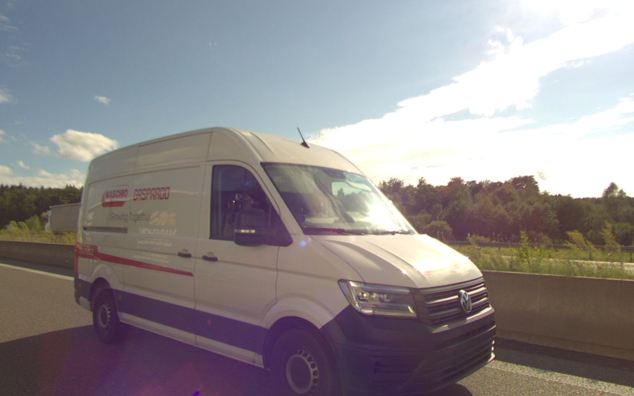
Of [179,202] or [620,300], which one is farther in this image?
[620,300]

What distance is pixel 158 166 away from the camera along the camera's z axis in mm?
5206

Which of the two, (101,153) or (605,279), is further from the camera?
(101,153)

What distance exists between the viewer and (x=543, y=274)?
18.7ft

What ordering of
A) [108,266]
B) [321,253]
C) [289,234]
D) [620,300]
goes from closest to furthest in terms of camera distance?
1. [321,253]
2. [289,234]
3. [620,300]
4. [108,266]

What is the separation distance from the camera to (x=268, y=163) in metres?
5.98

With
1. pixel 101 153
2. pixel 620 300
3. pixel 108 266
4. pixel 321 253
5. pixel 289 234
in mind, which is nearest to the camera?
pixel 321 253

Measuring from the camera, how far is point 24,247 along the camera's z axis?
22.0 m

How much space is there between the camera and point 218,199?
5.22 metres

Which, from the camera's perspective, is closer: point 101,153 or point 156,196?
point 156,196

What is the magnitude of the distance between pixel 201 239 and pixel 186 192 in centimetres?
57

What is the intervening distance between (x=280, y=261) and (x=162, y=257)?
159 cm

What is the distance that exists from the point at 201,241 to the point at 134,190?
5.33 ft

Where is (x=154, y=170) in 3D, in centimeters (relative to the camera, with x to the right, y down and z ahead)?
(-187, -31, 527)

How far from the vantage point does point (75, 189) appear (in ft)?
22.6

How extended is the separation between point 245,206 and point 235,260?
213 centimetres

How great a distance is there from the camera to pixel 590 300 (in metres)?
5.24

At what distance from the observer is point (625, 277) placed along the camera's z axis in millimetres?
5138

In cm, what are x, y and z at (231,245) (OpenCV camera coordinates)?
(-79, 43, 417)

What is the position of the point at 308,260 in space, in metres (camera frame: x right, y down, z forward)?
(-0.08, 0.56, 4.10)

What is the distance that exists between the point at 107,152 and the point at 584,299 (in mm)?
6444

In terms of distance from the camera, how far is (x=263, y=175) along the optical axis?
5.53 meters

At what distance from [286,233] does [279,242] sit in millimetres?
279
